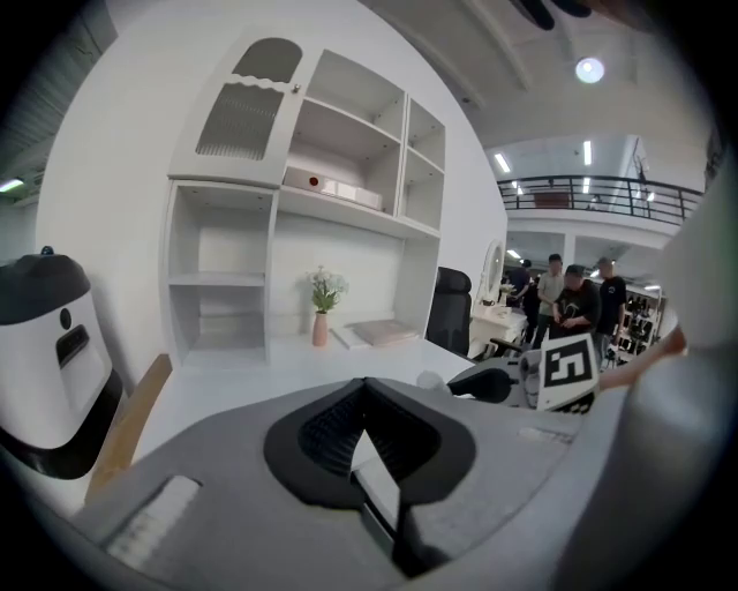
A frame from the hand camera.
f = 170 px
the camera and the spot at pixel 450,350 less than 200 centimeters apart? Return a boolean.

true

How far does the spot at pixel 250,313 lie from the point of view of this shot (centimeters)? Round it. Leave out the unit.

63

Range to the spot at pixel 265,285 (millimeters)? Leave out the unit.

427

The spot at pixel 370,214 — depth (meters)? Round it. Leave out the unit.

0.57

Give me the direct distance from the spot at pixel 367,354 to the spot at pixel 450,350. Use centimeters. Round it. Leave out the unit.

83

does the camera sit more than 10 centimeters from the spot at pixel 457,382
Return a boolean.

true

